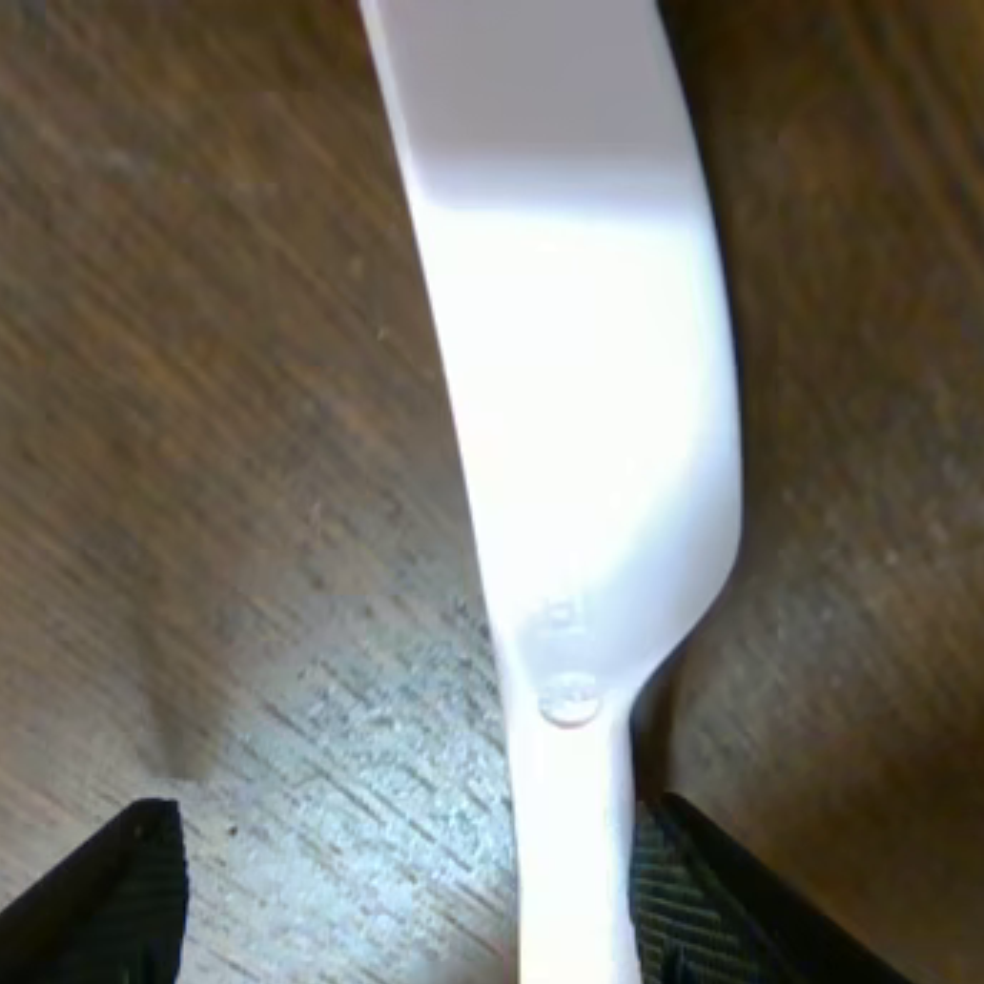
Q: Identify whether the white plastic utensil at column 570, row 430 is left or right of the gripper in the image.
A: Measured against the claw, the white plastic utensil at column 570, row 430 lies right.
